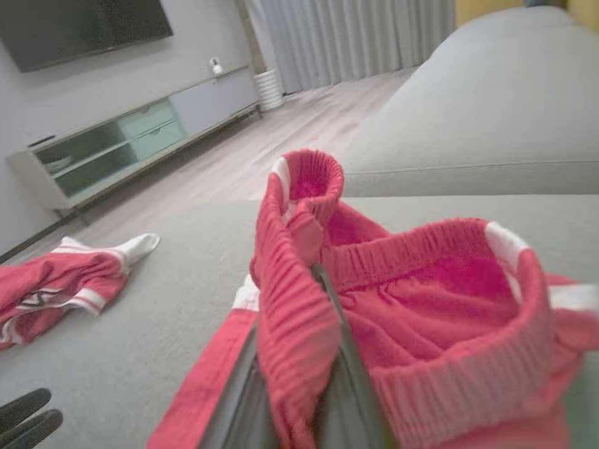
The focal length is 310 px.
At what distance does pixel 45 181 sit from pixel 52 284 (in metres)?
1.853

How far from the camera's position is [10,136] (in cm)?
179.4

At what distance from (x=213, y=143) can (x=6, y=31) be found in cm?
146.2

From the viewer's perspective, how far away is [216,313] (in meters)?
0.252

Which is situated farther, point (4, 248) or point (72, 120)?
point (72, 120)

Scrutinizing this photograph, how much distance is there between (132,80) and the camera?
240.6cm

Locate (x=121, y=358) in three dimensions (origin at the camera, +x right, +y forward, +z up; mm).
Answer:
(-146, 241, -110)

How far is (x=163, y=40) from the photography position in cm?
260.7

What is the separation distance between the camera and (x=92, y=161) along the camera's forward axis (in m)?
1.932

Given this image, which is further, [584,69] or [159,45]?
[159,45]

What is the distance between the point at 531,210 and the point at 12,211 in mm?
2490

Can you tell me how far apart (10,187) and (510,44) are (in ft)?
8.312

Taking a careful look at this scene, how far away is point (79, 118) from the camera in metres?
2.105

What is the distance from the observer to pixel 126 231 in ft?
5.179

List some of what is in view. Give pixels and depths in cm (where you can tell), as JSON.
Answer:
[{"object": "low TV cabinet", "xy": [135, 136], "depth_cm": 209.2}, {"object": "garment", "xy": [433, 312]}]

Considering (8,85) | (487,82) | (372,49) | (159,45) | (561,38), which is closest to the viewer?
(487,82)

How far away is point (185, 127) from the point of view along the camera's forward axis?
94.98 inches

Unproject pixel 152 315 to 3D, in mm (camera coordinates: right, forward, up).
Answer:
(-137, 278, -85)
